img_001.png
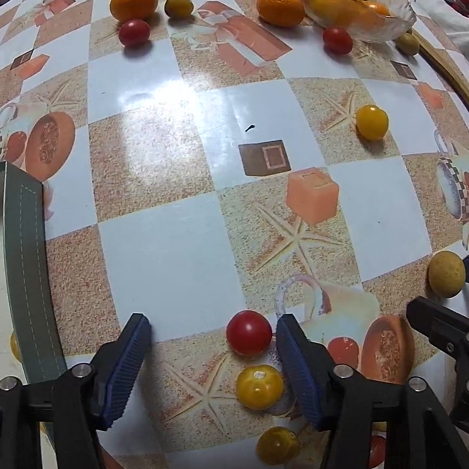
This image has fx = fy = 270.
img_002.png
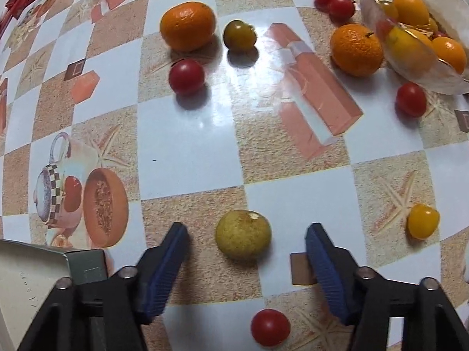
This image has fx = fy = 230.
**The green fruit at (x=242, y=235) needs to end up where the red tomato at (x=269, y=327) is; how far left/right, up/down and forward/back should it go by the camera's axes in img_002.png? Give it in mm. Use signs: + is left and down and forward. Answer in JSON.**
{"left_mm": -14, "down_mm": 51, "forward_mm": -6}

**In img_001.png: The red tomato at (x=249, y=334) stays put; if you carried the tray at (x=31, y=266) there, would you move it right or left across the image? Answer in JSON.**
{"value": "right"}

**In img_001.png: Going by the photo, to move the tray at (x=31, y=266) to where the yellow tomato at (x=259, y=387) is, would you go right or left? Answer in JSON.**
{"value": "right"}

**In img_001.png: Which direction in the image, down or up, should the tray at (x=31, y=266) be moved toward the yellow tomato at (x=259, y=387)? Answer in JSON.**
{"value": "down"}

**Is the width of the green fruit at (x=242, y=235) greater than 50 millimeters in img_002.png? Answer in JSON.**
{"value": false}

